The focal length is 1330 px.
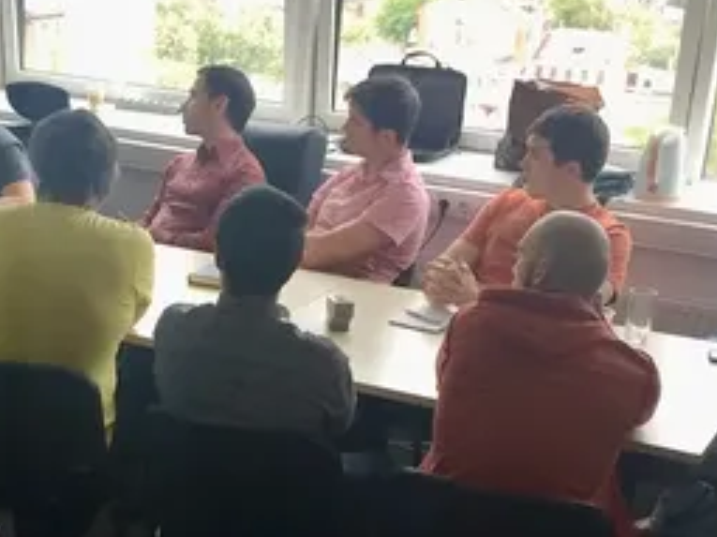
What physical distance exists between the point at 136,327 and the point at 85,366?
20cm

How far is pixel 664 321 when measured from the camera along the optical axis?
4.23m

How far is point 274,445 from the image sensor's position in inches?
91.3

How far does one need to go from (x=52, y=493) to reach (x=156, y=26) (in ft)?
9.16

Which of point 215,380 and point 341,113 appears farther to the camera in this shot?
point 341,113

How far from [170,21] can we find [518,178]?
1.72m

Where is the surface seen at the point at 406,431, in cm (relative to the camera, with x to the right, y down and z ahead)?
(11, 39, 326)

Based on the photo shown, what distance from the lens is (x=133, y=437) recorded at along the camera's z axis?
2.81 m

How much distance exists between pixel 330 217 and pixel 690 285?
1.17 metres

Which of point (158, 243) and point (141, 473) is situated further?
point (158, 243)

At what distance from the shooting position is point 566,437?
237 centimetres

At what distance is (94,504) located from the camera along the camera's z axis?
2.80 m

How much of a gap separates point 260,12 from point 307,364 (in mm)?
2741

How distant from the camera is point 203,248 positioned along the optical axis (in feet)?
12.8

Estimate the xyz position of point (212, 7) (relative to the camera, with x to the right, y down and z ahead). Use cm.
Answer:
(-55, -99, 499)

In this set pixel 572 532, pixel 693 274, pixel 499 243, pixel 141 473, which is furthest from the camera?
pixel 693 274

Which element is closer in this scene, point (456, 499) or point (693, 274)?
point (456, 499)

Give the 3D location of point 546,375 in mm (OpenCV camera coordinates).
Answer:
(320, 183, 2367)

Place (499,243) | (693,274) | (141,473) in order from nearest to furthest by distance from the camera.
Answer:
(141,473)
(499,243)
(693,274)

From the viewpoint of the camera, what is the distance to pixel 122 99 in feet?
17.0

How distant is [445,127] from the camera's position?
451cm

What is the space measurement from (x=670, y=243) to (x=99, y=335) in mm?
2051

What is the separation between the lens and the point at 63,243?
8.82 feet
